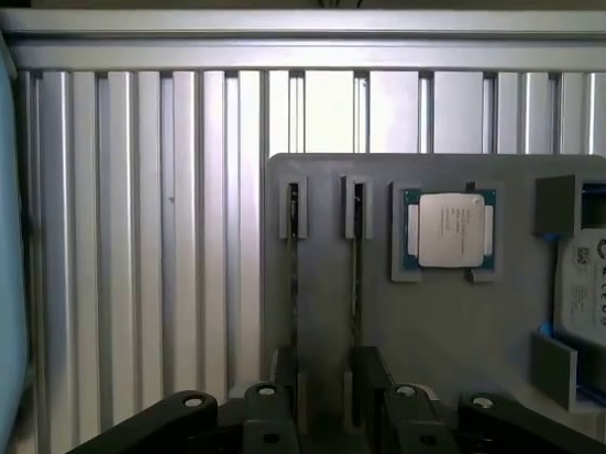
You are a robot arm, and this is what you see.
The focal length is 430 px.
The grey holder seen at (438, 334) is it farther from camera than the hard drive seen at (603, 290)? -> Yep
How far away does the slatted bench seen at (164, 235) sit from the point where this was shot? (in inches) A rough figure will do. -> Around 11 in.
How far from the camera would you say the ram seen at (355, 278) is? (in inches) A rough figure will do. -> It's about 10 in away.
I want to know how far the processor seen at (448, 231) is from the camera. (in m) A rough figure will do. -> Depth: 0.25 m.
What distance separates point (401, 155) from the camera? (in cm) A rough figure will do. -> Close to 26 cm.
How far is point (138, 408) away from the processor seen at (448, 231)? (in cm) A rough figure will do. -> Just about 22 cm.
